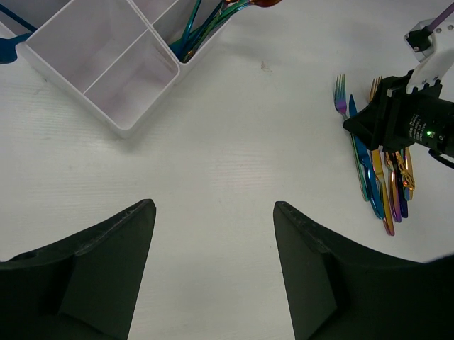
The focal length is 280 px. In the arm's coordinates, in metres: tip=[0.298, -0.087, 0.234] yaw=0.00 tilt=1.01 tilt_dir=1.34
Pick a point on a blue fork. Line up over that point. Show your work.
Blue fork: at (339, 92)
Where the gripper would land: (161, 201)
Gap right in the picture ~ 0.277 m
Gap up in the picture ~ 0.176 m
Picture right, in the arm's axes = (cos(yaw), sin(yaw)) = (cos(0.00), sin(0.00)) = (1.000, 0.000)
Picture up, in the arm's axes = (-sin(yaw), cos(yaw)) = (0.000, 1.000)
Move = gap right * picture right + gap up * picture up = 0.277 * (1.000, 0.000) + 0.176 * (0.000, 1.000) = (0.277, 0.176) m
Target = tip + move = (0.298, -0.087) + (0.277, 0.176) = (0.575, 0.089) m
Length of the move = sqrt(0.277**2 + 0.176**2) = 0.328 m
Lined up before moving (within 0.02 m)? 0.328 >= 0.02, so no
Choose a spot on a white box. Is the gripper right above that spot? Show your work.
White box: at (103, 49)
Where the gripper would land: (161, 201)
Gap right in the picture ~ -0.076 m
Gap up in the picture ~ 0.182 m
Picture right, in the arm's axes = (cos(yaw), sin(yaw)) = (cos(0.00), sin(0.00)) = (1.000, 0.000)
Picture up, in the arm's axes = (-sin(yaw), cos(yaw)) = (0.000, 1.000)
Move = gap right * picture right + gap up * picture up = -0.076 * (1.000, 0.000) + 0.182 * (0.000, 1.000) = (-0.076, 0.182) m
Target = tip + move = (0.298, -0.087) + (-0.076, 0.182) = (0.222, 0.095) m
Length of the move = sqrt((-0.076)**2 + 0.182**2) = 0.197 m
Lined up (within 0.02 m)? 0.197 >= 0.02, so no
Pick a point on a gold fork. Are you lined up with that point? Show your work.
Gold fork: at (377, 164)
Where the gripper would land: (161, 201)
Gap right in the picture ~ 0.353 m
Gap up in the picture ~ 0.061 m
Picture right, in the arm's axes = (cos(yaw), sin(yaw)) = (cos(0.00), sin(0.00)) = (1.000, 0.000)
Picture up, in the arm's axes = (-sin(yaw), cos(yaw)) = (0.000, 1.000)
Move = gap right * picture right + gap up * picture up = 0.353 * (1.000, 0.000) + 0.061 * (0.000, 1.000) = (0.353, 0.061) m
Target = tip + move = (0.298, -0.087) + (0.353, 0.061) = (0.651, -0.026) m
Length of the move = sqrt(0.353**2 + 0.061**2) = 0.358 m
Lined up (within 0.02 m)? 0.358 >= 0.02, so no
